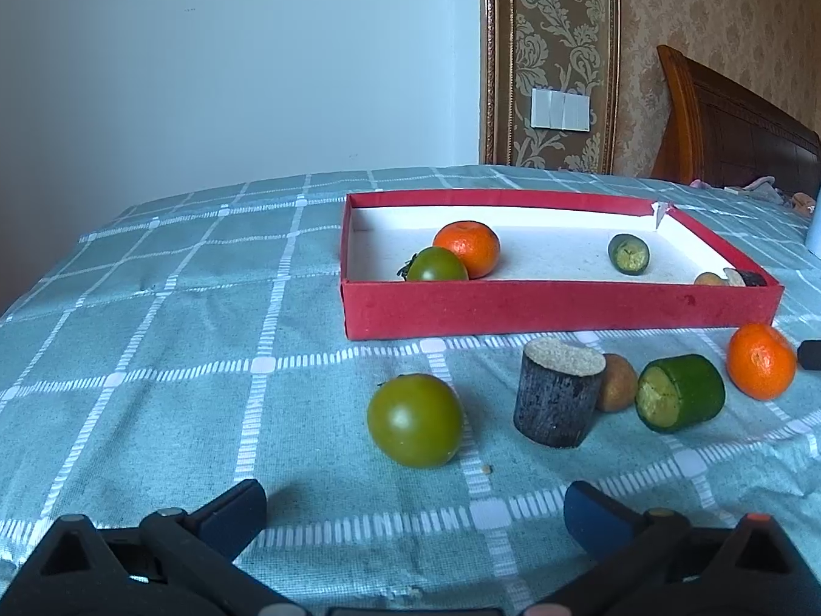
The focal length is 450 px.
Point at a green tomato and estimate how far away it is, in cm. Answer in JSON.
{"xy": [413, 414], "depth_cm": 15.5}
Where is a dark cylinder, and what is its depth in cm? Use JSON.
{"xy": [562, 376], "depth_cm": 16.6}
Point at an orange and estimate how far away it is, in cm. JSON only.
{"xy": [761, 359], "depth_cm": 18.5}
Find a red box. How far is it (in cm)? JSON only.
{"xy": [555, 228], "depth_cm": 39.1}
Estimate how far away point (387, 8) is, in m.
0.665
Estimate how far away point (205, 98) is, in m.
0.641
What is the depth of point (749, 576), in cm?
5.8
